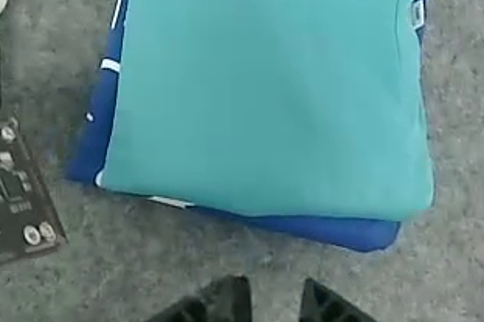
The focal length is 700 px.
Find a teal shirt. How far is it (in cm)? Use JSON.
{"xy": [273, 45], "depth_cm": 31.2}
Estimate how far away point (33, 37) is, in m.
0.311
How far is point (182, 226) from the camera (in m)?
0.321
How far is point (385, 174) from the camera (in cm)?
30.8
